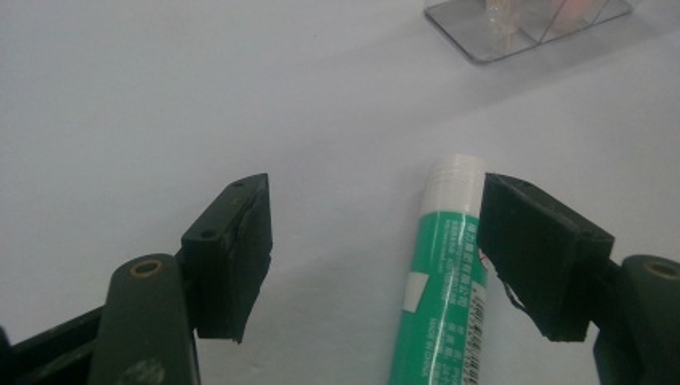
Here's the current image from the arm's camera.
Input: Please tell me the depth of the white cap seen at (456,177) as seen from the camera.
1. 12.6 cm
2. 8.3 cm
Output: 1
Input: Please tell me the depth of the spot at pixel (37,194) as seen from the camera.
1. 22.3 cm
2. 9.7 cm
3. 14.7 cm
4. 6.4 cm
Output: 3
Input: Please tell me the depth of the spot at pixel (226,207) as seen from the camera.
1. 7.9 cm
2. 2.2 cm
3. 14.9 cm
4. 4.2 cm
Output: 1
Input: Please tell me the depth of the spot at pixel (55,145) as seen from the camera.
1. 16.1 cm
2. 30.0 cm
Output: 1
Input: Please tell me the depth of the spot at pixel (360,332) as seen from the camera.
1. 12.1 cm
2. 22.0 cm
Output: 1
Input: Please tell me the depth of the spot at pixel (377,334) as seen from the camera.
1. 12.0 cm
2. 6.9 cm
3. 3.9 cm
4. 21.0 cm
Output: 1
